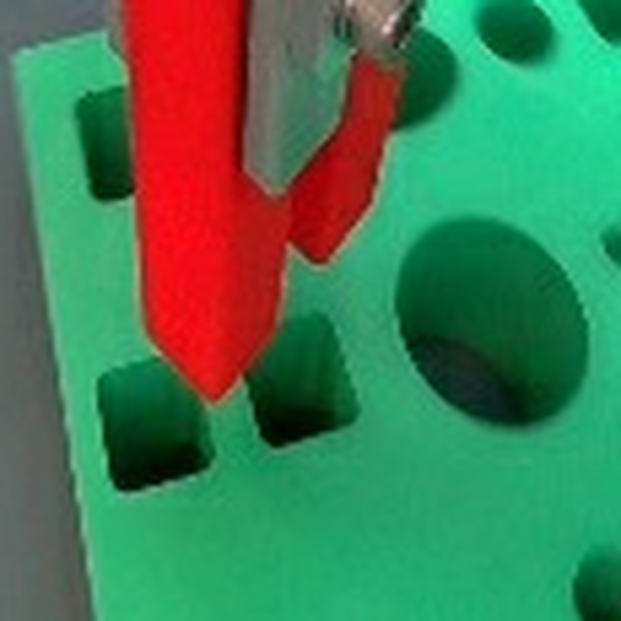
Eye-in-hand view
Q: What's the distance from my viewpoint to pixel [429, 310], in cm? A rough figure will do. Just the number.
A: 28
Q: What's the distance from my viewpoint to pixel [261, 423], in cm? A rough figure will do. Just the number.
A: 26
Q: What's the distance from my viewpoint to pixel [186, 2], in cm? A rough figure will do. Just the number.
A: 12
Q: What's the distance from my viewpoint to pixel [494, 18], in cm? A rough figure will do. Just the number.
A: 31
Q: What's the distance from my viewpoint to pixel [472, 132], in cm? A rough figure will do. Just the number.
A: 27
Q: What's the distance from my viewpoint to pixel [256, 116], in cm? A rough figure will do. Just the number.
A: 13
